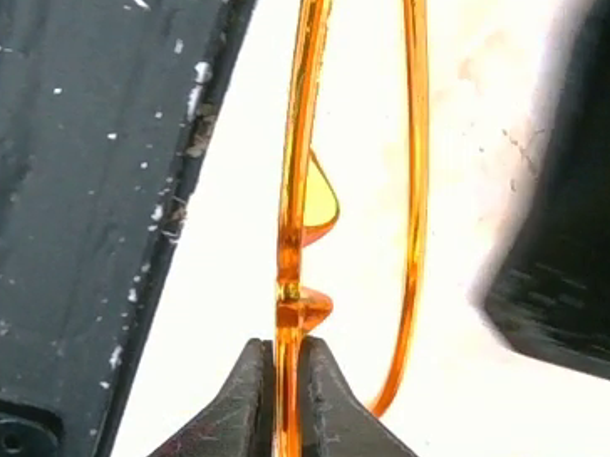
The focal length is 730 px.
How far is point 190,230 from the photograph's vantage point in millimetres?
230

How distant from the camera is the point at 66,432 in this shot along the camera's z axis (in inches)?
9.94

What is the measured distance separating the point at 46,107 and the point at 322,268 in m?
0.097

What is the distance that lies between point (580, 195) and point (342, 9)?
0.420 feet

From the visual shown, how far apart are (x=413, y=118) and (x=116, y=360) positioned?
12.6cm

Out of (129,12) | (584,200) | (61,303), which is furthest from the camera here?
(61,303)

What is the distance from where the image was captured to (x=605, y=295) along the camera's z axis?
10.2 centimetres

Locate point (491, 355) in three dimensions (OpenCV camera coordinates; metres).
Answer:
(0.064, 0.044, 0.248)

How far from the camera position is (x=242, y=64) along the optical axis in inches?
8.43

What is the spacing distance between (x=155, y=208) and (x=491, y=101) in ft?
0.354

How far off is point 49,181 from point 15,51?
39 millimetres

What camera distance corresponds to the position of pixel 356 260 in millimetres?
235

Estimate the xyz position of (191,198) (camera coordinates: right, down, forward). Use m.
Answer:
(-0.035, -0.009, 0.227)

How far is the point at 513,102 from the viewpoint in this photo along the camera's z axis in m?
0.219

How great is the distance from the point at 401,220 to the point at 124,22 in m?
0.102

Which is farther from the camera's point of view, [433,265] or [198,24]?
[433,265]

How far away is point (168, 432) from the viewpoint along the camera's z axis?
0.839ft

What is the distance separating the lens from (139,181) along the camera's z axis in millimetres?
223

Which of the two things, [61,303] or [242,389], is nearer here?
[242,389]

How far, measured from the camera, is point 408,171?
8.88 inches

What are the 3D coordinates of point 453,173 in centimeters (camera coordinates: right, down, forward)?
(4.6, -1.7, 22.6)

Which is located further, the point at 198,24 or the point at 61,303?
the point at 61,303

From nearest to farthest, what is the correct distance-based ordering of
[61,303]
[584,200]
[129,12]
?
[584,200]
[129,12]
[61,303]
